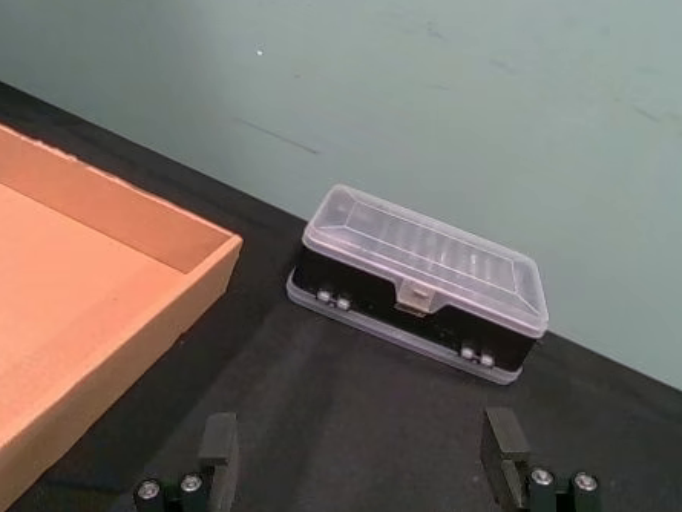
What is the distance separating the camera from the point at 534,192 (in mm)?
688

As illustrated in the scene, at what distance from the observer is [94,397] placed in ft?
0.790

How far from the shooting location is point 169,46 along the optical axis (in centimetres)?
74.3

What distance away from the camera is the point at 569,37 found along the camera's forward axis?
2.006 ft

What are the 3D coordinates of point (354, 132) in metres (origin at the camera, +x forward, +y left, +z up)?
(0.720, -0.016, 0.148)

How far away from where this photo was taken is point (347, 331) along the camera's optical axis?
0.378 metres

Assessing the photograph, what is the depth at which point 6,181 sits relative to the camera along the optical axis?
0.376 m

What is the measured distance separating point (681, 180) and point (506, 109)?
0.193 meters

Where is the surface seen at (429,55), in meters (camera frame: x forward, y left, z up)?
(0.658, -0.097, 0.220)

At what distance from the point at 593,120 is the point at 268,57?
1.221ft

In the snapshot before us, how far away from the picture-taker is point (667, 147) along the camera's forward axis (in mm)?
629

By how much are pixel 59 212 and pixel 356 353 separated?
0.679ft

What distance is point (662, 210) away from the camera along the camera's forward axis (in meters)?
0.657

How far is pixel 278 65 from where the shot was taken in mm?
713

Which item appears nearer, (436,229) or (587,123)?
(436,229)

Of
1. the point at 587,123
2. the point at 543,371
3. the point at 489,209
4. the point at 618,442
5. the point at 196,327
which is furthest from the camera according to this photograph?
the point at 489,209

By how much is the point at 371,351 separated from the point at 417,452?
74 millimetres

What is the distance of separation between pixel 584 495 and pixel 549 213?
1.956 ft

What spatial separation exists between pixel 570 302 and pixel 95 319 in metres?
0.585

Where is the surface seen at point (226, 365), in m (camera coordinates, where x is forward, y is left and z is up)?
(0.315, 0.060, -0.057)

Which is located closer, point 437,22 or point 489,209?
point 437,22

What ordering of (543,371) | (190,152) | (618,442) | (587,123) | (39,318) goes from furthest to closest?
(190,152) > (587,123) > (543,371) > (618,442) > (39,318)

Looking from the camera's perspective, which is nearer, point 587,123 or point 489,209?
point 587,123
